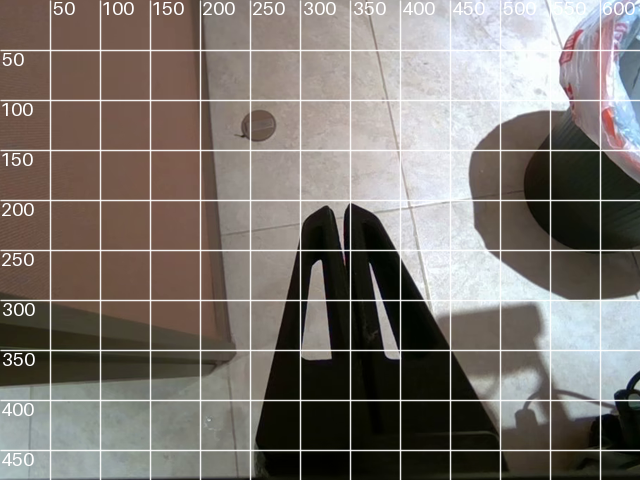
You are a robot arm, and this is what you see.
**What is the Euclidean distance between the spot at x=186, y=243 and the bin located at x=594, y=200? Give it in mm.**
490

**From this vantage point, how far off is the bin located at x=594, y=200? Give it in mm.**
569

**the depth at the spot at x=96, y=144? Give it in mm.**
320

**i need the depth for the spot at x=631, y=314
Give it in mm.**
672

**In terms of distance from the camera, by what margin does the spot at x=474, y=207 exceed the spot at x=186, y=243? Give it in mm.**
209

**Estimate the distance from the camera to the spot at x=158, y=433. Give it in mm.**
630

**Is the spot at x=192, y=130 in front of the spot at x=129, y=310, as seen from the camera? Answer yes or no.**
no

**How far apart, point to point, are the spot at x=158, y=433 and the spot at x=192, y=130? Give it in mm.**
431

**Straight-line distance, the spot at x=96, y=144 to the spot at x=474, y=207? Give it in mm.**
573

